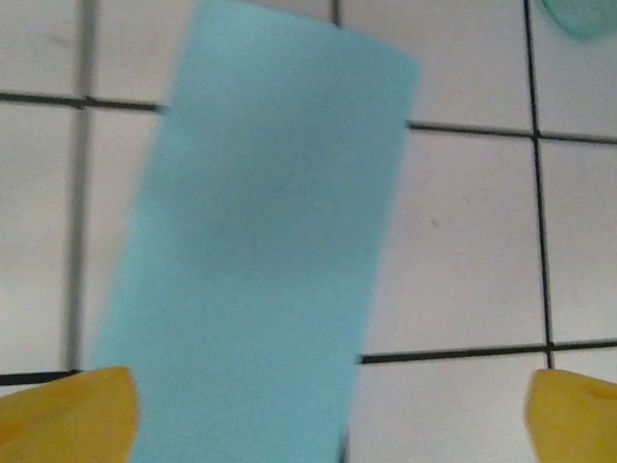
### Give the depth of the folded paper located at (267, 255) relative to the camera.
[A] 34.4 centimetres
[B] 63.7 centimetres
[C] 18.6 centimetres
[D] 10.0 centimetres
[C] 18.6 centimetres

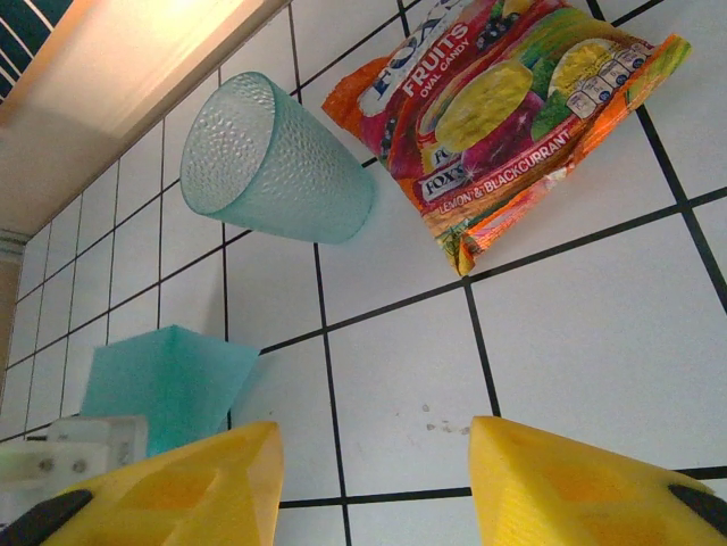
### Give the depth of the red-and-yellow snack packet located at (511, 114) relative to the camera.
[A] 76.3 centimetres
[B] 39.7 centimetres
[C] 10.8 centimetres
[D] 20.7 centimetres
[D] 20.7 centimetres

